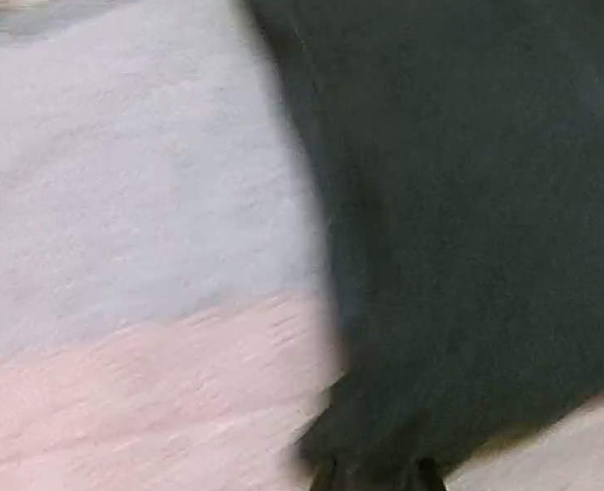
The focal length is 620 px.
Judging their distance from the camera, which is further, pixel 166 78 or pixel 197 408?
pixel 166 78

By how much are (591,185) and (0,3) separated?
1.188ft

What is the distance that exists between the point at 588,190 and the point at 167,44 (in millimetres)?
222

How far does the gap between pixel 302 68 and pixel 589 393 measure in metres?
0.19

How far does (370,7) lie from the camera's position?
289 mm

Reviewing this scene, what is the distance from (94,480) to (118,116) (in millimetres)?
169

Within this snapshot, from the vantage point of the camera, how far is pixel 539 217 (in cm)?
22.0

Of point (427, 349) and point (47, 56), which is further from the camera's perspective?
point (47, 56)

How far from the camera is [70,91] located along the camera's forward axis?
299 mm

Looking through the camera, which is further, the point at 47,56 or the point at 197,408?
the point at 47,56

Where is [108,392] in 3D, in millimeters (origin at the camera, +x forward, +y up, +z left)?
(217, -52, 74)

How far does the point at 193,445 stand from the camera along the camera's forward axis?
204 mm

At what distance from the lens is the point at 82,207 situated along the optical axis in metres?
0.26

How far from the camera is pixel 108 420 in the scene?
21.1 centimetres

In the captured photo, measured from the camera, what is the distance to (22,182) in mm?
271

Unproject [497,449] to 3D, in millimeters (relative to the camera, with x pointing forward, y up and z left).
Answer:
(192, -69, -67)

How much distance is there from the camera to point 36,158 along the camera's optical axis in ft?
0.91

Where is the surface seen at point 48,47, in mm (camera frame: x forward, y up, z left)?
(321, 118, 149)

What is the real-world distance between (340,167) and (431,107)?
0.05 metres

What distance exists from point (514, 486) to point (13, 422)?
0.617ft

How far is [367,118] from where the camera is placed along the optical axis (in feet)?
0.82
